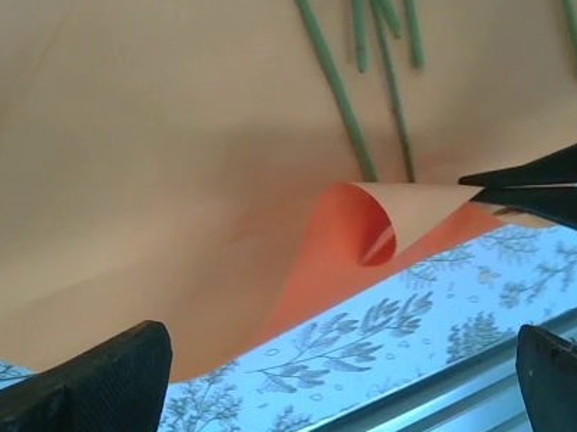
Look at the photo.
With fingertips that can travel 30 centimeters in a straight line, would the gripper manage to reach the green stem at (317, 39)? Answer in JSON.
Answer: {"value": true}
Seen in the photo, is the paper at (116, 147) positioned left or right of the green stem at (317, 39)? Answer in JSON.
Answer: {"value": "left"}
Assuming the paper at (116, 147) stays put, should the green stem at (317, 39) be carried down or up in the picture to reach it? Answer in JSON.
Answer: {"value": "down"}
